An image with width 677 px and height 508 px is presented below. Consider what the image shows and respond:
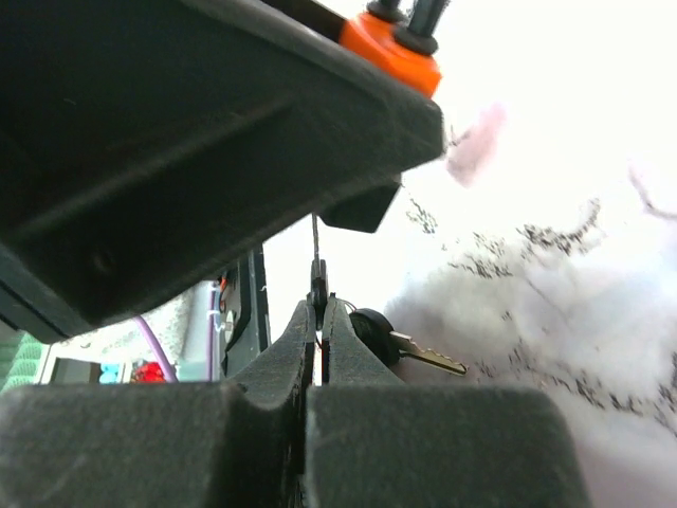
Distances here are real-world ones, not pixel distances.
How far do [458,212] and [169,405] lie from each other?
4.30 inches

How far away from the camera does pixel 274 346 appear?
101 millimetres

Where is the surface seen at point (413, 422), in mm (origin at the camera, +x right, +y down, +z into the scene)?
(6, 13, 32)

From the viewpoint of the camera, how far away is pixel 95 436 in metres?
0.032

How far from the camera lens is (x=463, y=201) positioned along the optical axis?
0.412 feet

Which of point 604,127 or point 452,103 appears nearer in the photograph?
point 604,127

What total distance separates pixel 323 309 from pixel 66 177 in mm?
83

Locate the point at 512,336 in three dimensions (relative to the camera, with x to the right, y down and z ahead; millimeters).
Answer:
(43, 20, 103)

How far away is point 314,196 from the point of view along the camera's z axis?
0.281 ft

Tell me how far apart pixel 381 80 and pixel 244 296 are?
12.07 inches

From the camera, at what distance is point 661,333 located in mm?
73

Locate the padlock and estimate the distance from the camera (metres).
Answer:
(394, 42), 0.084 metres

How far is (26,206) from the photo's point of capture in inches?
2.41

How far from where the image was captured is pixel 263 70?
0.221 ft

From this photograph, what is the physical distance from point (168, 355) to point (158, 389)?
792 millimetres

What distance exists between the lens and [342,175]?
0.281ft

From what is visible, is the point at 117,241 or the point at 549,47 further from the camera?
the point at 549,47

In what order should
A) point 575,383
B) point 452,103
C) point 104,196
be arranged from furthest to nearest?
point 452,103 > point 575,383 > point 104,196
